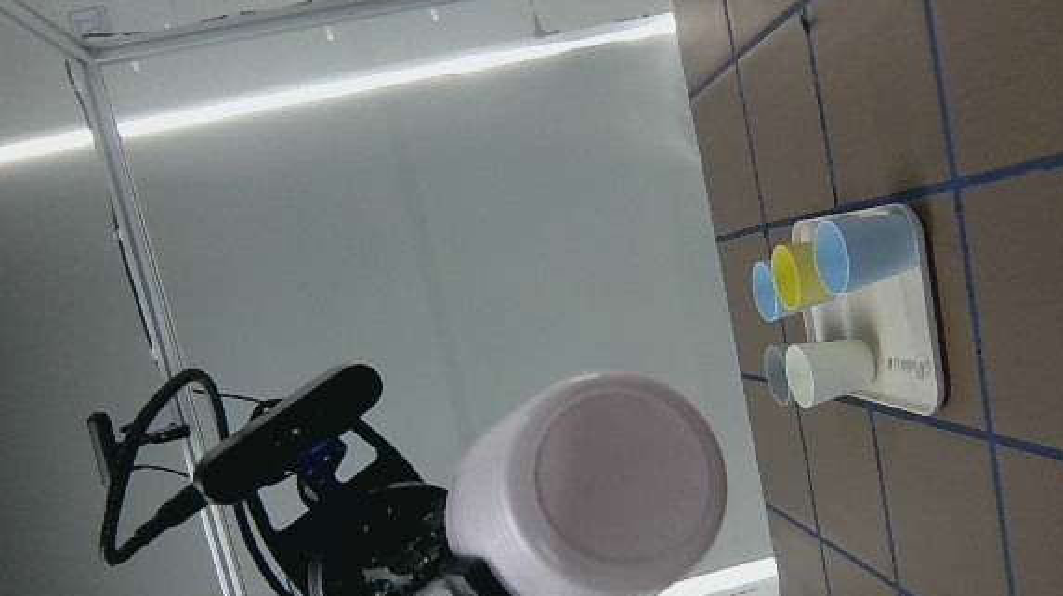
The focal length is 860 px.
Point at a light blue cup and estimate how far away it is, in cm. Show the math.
Pixel: (863, 251)
Edges: (817, 260), (914, 236)
Apparent size = √((914 - 817)² + (260 - 236)²) = 100 px
Physical size ≈ 9.4 cm
Depth = focal length · physical size / apparent size = 860 · 9.4 / 100 = 80.8 cm
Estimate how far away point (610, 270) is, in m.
1.939
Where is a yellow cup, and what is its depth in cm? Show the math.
Pixel: (796, 275)
Edges: (787, 246), (809, 305)
Apparent size = √((809 - 787)² + (305 - 246)²) = 63 px
Physical size ≈ 7.1 cm
Depth = focal length · physical size / apparent size = 860 · 7.1 / 63 = 96.9 cm
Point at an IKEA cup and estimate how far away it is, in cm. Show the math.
Pixel: (826, 372)
Edges: (789, 378), (875, 364)
Apparent size = √((875 - 789)² + (378 - 364)²) = 87 px
Physical size ≈ 9.9 cm
Depth = focal length · physical size / apparent size = 860 · 9.9 / 87 = 97.9 cm
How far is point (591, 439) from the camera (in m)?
0.336
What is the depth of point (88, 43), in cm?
130.3
